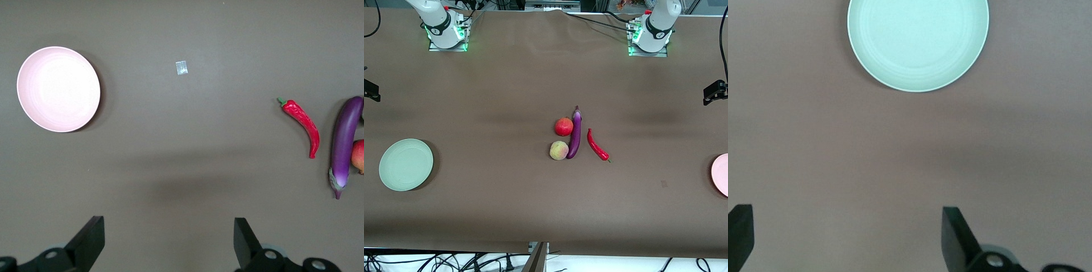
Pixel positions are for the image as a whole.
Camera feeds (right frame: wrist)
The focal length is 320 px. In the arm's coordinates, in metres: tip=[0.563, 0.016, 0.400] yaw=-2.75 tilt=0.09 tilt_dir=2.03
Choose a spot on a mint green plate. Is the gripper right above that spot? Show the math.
Mint green plate: pixel (918, 19)
Where the gripper would land: (861, 85)
Gap right in the image ≈ 0.095 m
Gap up in the image ≈ 0.110 m
Image right, in the arm's axes = (cos(yaw), sin(yaw)) = (cos(-2.75), sin(-2.75)) = (-0.924, -0.382)
Image up, in the arm's axes = (-sin(yaw), cos(yaw)) = (0.382, -0.924)
Move = gap right * image right + gap up * image up = 0.095 * (-0.924, -0.382) + 0.110 * (0.382, -0.924) = (-0.046, -0.138) m
New position = tip + move = (0.563, 0.016) + (-0.046, -0.138) = (0.517, -0.122) m
Distance to move = sqrt((-0.046)^2 + (-0.138)^2) = 0.145 m
Lined up (within 0.02 m)? 0.145 >= 0.02, so no
